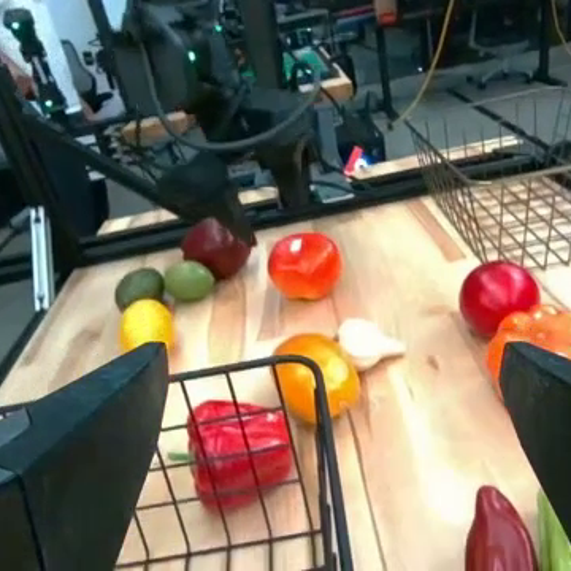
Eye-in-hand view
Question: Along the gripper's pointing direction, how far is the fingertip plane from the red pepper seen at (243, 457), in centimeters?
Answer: 17.9 centimeters

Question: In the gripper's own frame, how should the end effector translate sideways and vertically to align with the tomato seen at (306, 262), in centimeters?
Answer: left 0.2 centimeters / down 12.0 centimeters

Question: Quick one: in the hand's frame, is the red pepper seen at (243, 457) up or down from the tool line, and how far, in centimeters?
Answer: down 17.2 centimeters

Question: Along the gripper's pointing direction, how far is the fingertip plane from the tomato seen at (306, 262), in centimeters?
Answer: 42.6 centimeters

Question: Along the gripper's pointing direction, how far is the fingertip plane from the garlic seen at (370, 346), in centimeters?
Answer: 30.3 centimeters

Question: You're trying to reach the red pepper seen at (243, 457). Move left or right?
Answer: left

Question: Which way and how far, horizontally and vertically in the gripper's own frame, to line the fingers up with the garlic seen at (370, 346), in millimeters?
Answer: right 52 millimeters / down 155 millimeters

